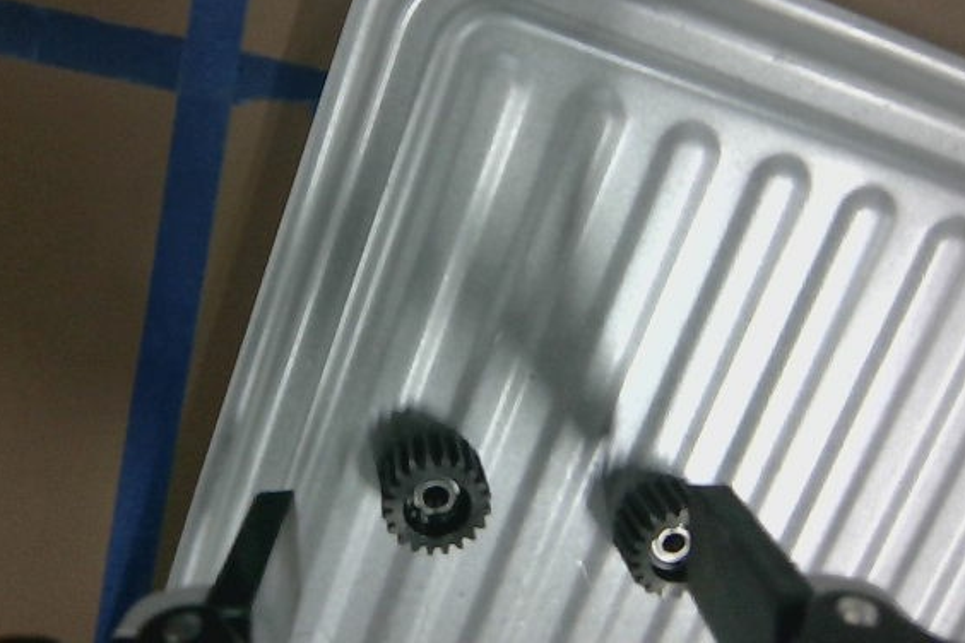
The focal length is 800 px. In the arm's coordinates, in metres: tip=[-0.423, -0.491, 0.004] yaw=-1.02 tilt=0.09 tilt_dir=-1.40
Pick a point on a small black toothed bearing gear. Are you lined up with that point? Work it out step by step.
Small black toothed bearing gear: pixel (433, 481)
Spot straight below the gripper: (489, 518)
Error right in the picture: about -0.011 m
Error up in the picture: about 0.009 m
Picture right, in the arm's axes = (cos(yaw), sin(yaw)) = (cos(-1.02), sin(-1.02)) = (0.523, -0.852)
Picture up, in the arm's axes = (-sin(yaw), cos(yaw)) = (0.852, 0.523)
Move = error right * picture right + error up * picture up = -0.011 * (0.523, -0.852) + 0.009 * (0.852, 0.523) = (0.002, 0.014) m
Target = tip + move = (-0.423, -0.491) + (0.002, 0.014) = (-0.421, -0.477) m
Length of the move = sqrt(0.002^2 + 0.014^2) = 0.014 m
Lined up (within 0.02 m)? 0.014 < 0.02, so yes
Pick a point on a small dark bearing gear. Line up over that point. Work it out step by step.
Small dark bearing gear: pixel (654, 515)
Spot straight below the gripper: (489, 518)
Error right in the picture: about 0.034 m
Error up in the picture: about -0.001 m
Picture right, in the arm's axes = (cos(yaw), sin(yaw)) = (cos(-1.02), sin(-1.02)) = (0.523, -0.852)
Picture up, in the arm's axes = (-sin(yaw), cos(yaw)) = (0.852, 0.523)
Move = error right * picture right + error up * picture up = 0.034 * (0.523, -0.852) + (-0.001) * (0.852, 0.523) = (0.017, -0.029) m
Target = tip + move = (-0.423, -0.491) + (0.017, -0.029) = (-0.406, -0.520) m
Length of the move = sqrt(0.017^2 + (-0.029)^2) = 0.034 m
Lined up before the move (within 0.02 m)? 0.034 >= 0.02, so no
